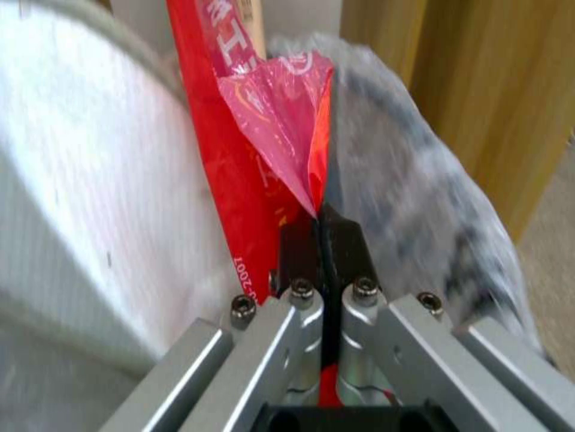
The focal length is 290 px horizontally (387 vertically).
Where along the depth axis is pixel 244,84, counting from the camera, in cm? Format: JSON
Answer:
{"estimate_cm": 12.4}
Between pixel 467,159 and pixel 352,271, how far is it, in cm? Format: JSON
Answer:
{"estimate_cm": 45.1}
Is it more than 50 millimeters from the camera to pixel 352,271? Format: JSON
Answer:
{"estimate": true}
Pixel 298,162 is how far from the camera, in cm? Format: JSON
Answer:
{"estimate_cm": 12.6}
